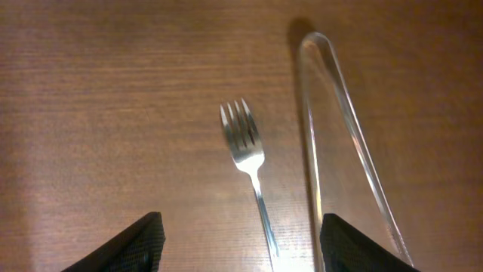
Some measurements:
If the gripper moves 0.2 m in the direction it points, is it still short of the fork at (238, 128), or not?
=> No
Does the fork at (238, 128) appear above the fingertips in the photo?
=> Yes
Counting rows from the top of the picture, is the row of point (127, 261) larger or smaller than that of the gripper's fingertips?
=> Larger
